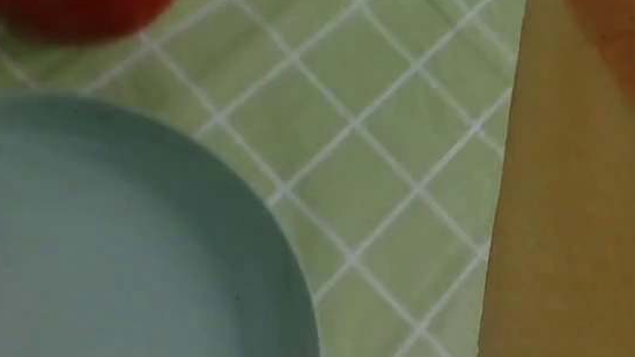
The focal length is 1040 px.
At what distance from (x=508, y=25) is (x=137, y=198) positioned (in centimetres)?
21.0

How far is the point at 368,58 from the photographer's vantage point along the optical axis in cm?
44.6

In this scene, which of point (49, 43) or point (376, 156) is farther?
point (376, 156)

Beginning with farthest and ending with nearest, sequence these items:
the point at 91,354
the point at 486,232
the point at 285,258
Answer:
the point at 486,232
the point at 285,258
the point at 91,354

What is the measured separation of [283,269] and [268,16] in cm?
11.6

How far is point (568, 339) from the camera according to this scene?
0.523 ft

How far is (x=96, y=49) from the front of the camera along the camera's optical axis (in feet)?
1.286

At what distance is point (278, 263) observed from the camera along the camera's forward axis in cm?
37.6

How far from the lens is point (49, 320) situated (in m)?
0.345

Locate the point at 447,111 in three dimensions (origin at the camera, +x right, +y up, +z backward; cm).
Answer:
(5.7, 2.9, -45.5)

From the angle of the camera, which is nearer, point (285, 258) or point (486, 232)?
point (285, 258)

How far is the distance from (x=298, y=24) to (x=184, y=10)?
50mm

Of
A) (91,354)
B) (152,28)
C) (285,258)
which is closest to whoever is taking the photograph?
(91,354)

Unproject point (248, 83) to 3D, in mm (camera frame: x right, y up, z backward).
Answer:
(-28, 38, -416)

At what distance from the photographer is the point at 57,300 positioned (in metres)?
0.348

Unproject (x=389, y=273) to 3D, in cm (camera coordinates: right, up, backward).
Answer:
(2.8, -3.7, -41.2)

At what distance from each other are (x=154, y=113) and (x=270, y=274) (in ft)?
0.246

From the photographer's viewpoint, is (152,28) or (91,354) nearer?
(91,354)

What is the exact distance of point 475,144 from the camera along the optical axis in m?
0.454

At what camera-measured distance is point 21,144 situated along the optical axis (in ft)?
1.170

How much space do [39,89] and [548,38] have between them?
23.7 centimetres

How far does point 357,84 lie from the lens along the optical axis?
17.27 inches

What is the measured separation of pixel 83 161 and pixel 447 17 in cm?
19.1
